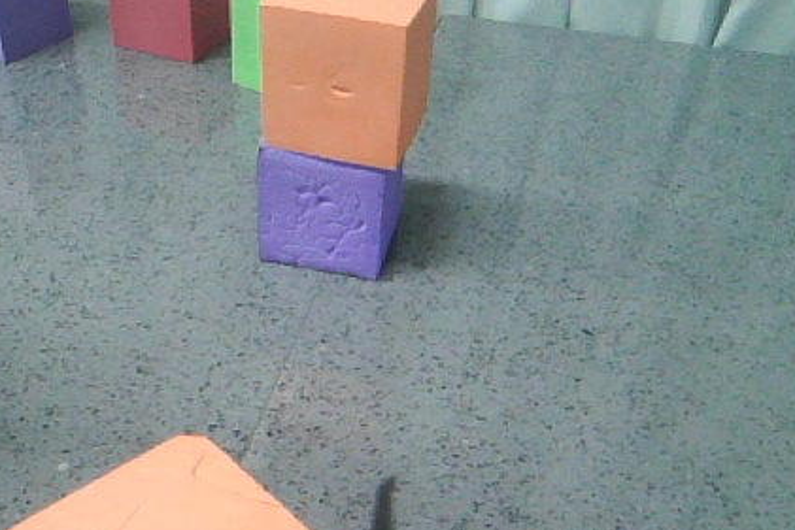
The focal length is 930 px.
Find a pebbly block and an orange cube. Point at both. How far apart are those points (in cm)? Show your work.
Pebbly block: at (327, 212), depth ≈ 42.0 cm
Orange cube: at (348, 29), depth ≈ 36.4 cm
Gap across the image ≈ 6.2 cm
Depth gap = 42.0 - 36.4 = 5.6 cm
Straight-line distance = sqrt(gap across the image^2 + depth gap^2) = sqrt(6.2^2 + 5.6^2) = 8.4 cm
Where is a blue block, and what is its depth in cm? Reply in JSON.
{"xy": [2, 10], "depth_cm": 58.3}
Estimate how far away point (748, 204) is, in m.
0.50
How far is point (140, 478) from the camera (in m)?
0.26
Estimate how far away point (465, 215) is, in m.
0.48
